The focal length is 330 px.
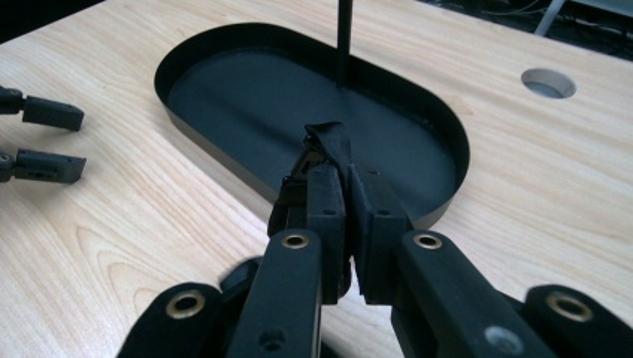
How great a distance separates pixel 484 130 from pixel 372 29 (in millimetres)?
193

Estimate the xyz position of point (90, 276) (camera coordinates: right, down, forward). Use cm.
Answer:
(-14.9, 6.5, 21.3)

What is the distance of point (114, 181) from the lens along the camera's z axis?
0.261 m

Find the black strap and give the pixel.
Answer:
[329, 137]

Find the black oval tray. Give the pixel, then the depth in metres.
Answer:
(224, 160), 0.250 metres

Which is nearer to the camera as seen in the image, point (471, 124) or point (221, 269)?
point (221, 269)

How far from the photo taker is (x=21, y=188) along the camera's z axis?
0.259 meters

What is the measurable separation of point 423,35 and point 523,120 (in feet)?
0.522

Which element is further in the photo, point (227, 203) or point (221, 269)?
point (227, 203)

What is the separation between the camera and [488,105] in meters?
0.304

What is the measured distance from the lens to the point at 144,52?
14.69 inches

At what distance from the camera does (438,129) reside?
0.276 meters

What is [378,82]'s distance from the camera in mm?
298

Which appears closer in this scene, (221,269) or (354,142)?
(221,269)

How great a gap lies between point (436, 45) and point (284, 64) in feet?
0.574

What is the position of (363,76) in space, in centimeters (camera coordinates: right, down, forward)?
(4.5, -9.6, 30.7)

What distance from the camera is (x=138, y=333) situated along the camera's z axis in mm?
51

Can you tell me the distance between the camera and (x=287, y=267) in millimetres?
62

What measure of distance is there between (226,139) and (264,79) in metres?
0.087
